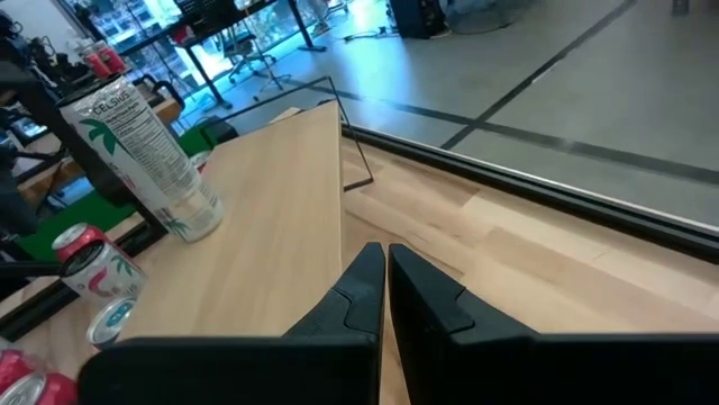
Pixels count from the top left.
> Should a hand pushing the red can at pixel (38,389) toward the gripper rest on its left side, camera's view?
yes
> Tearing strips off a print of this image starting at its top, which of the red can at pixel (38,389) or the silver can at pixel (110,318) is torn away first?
the silver can
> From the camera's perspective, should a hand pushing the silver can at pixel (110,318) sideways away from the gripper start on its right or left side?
right
